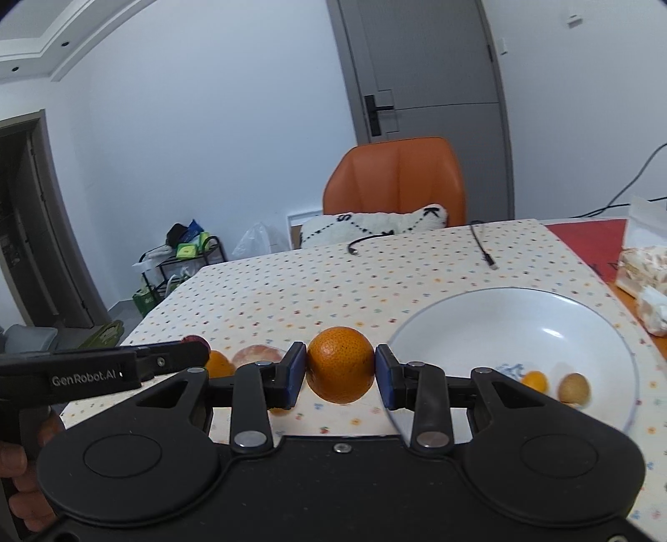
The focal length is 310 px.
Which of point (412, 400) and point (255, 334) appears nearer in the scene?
point (412, 400)

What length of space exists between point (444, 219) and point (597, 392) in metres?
0.702

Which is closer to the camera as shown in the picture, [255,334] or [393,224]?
[255,334]

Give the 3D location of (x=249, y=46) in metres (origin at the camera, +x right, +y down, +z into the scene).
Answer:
(-0.551, -1.350, 1.406)

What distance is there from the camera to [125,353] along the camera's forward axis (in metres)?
0.108

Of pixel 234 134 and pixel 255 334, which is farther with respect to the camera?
pixel 234 134

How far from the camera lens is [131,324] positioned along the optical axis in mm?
2076

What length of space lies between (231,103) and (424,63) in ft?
3.747

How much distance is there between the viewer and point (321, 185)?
1764 mm

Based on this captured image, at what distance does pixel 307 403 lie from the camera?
256 mm

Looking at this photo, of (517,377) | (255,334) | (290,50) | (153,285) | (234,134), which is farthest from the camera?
(153,285)

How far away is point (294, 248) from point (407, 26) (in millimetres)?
1477

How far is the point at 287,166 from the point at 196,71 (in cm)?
90.9

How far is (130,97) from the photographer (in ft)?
5.097

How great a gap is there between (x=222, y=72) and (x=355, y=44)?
81.0cm

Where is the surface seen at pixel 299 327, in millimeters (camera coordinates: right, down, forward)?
(-51, 63, 367)

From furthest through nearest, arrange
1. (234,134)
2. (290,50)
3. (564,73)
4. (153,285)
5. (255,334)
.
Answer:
(153,285) > (234,134) > (290,50) > (564,73) > (255,334)

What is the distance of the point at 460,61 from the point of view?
52.48 inches

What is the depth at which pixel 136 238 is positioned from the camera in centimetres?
204.1

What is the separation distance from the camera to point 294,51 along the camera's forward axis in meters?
1.416

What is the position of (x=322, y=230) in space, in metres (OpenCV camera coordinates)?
(-0.062, -0.138, 0.958)

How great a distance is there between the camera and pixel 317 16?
51.20 inches

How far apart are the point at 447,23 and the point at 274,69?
102.8 centimetres
